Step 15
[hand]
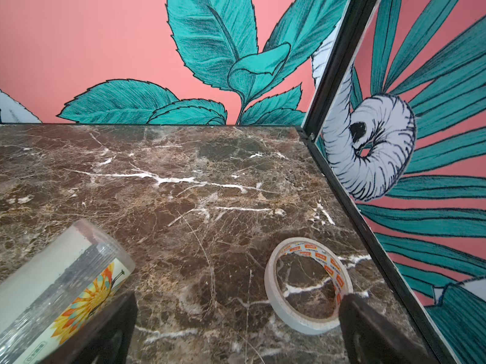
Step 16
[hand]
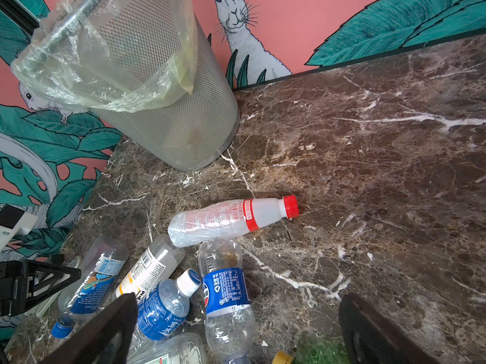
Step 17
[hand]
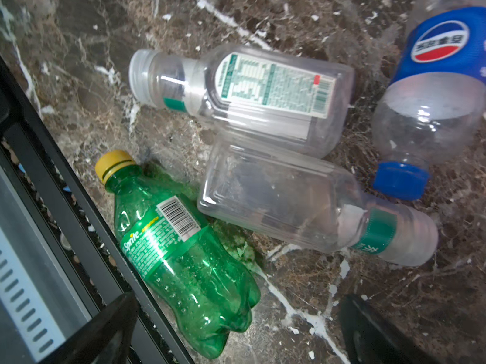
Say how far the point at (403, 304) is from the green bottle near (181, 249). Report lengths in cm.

Around 19 centimeters.

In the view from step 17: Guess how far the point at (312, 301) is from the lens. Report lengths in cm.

Around 18 centimeters.

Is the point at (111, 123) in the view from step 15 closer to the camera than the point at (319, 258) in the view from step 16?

No.

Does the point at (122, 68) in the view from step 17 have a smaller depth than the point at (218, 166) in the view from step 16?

Yes.

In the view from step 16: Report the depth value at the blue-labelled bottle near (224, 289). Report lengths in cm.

Around 24 centimeters.

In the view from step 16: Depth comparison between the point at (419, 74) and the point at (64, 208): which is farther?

The point at (64, 208).

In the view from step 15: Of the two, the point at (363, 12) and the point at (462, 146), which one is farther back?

The point at (363, 12).

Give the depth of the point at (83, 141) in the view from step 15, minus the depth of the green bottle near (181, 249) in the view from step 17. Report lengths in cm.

21 centimeters.

